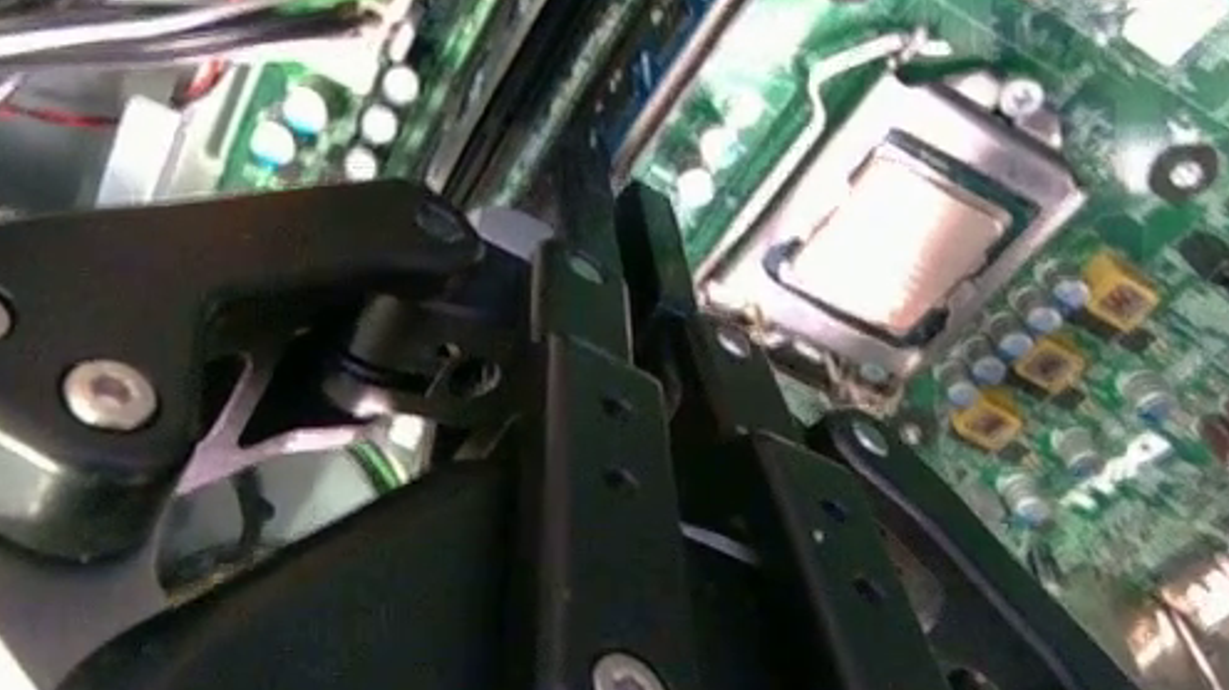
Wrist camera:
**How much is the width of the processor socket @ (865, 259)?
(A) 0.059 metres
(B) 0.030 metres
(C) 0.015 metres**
A

